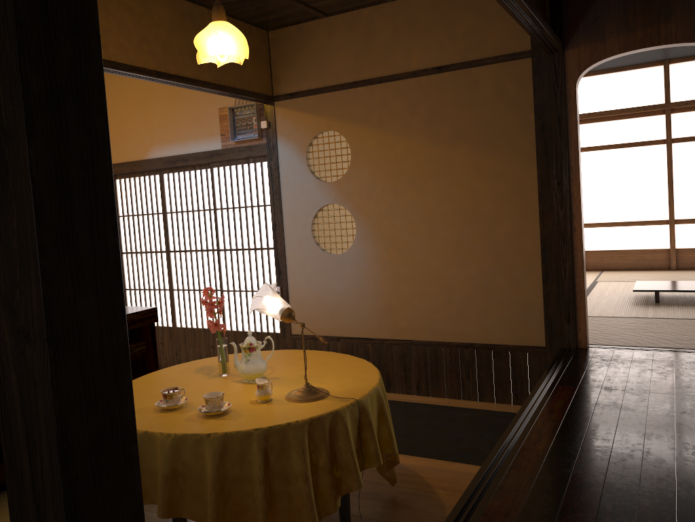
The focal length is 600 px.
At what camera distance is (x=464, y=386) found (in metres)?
4.53

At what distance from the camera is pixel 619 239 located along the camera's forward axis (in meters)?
11.5

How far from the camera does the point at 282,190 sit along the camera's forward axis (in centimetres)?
517

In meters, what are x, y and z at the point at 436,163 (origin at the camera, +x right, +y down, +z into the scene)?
(0.67, -0.60, 4.49)

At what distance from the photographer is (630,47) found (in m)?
3.82

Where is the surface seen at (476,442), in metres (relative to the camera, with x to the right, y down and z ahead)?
(0.80, 1.23, 3.73)

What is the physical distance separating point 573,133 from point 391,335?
6.64 feet

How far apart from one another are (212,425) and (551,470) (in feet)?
4.39

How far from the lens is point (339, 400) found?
257 centimetres

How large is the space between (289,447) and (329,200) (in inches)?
112

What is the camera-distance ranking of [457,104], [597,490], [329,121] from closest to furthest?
[597,490] < [457,104] < [329,121]

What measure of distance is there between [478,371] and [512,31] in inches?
95.9

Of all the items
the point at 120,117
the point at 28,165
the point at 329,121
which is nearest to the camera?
the point at 28,165

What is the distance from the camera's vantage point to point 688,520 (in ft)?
6.34

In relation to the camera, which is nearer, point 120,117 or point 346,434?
point 346,434

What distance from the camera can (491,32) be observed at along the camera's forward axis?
166 inches

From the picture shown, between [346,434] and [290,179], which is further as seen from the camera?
[290,179]

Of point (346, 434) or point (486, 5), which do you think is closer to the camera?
point (346, 434)

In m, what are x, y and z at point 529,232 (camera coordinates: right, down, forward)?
(1.28, -0.08, 4.21)

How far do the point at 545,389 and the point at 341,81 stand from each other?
2.81m

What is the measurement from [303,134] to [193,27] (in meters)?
1.21

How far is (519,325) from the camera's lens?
4306 mm

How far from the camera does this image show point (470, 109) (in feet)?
14.2
